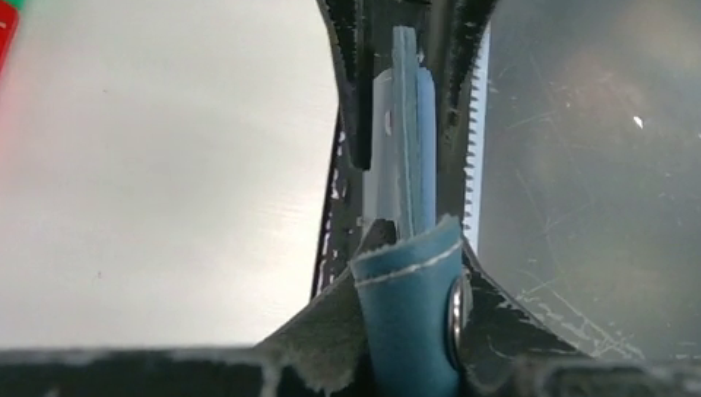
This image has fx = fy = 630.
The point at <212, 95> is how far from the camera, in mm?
500 mm
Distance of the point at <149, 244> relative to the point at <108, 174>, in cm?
5.8 cm
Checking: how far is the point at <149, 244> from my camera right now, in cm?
46.0 cm
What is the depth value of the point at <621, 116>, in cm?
59.9 cm
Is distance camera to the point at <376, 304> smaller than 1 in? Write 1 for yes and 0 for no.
0
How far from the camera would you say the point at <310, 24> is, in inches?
21.1 in
